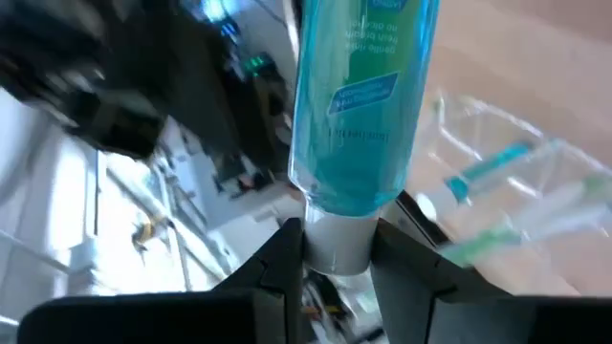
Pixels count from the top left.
Give me the depth of point (590, 59). I need it in meters. Format: JSON
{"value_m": 0.178}
Is point (498, 170) located more distant from the camera compared to point (90, 15)? Format: JSON
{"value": true}
How far off is point (274, 213) from whoever took this picture? I need it in meters. Format: JSON
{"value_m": 5.669}
